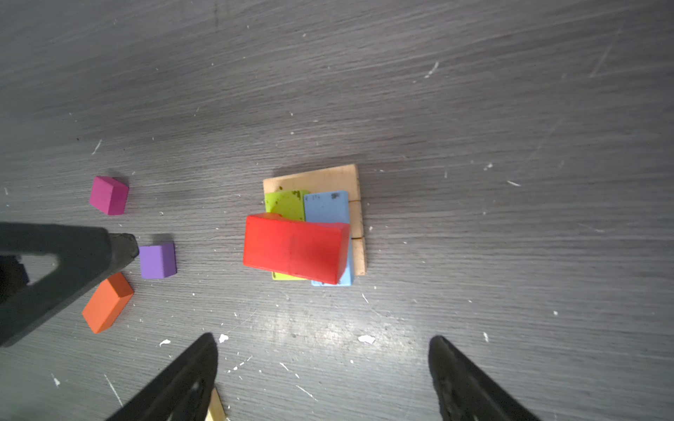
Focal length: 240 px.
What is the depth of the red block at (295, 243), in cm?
12.7
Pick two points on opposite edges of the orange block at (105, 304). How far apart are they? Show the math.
Physical size ≈ 6.8 cm
Edge pixels: (90, 326), (124, 278)
Size in the image = √((124 − 90)² + (326 − 278)²) = 59 px
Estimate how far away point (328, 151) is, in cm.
18.7
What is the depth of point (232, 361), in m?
0.227
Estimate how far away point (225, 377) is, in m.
0.231
